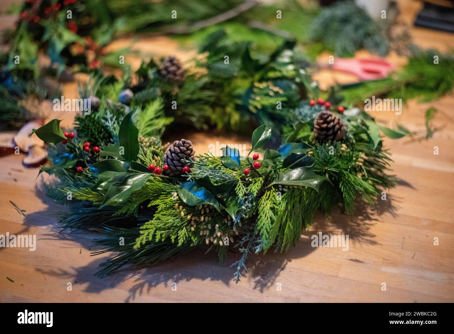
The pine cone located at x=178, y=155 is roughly 3.1 cm across.
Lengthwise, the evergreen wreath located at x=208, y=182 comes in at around 37.4 cm.
